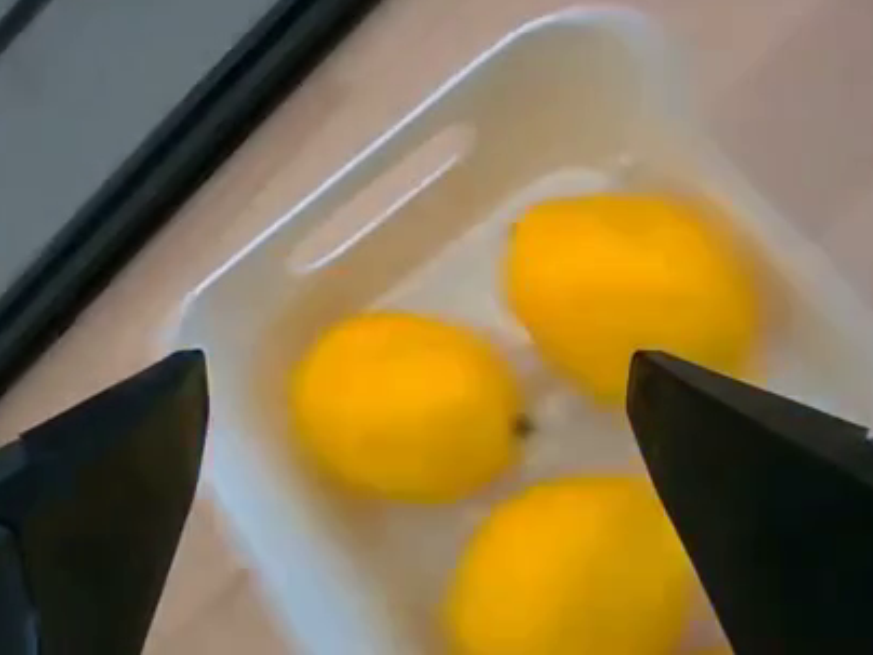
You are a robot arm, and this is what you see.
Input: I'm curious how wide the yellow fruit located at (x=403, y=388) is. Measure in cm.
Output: About 5.9cm across.
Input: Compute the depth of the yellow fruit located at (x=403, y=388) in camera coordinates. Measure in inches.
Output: I'd say 6.9in.
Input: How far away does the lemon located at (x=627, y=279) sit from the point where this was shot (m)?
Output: About 0.165m from the camera.
